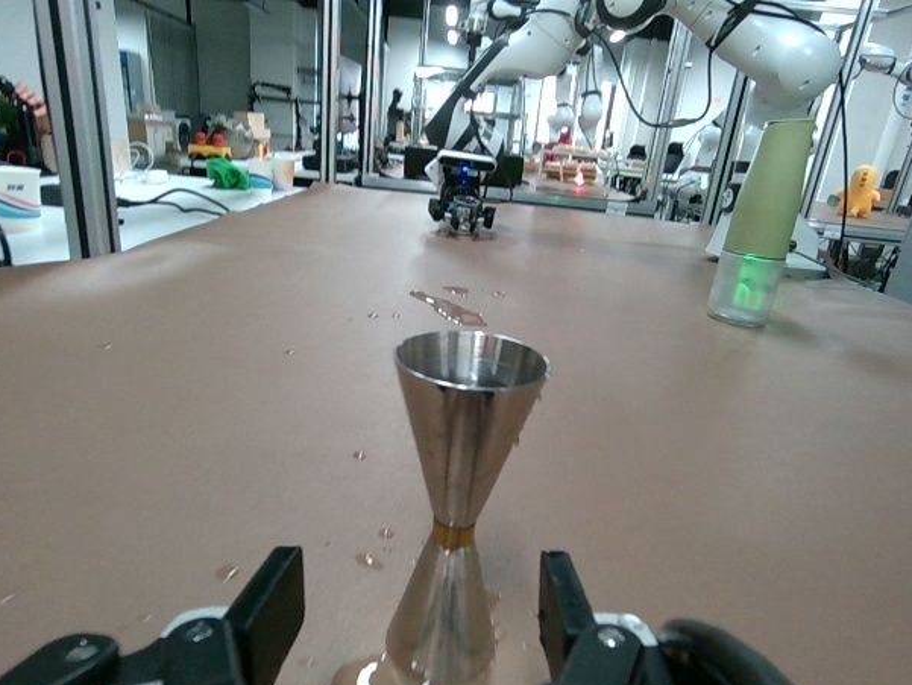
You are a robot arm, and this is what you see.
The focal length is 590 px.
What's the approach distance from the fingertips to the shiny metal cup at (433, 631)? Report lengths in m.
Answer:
0.049
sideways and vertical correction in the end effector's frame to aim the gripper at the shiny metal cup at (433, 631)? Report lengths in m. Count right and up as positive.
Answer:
[0.002, -0.038]
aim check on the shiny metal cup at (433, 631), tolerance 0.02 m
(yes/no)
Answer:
no
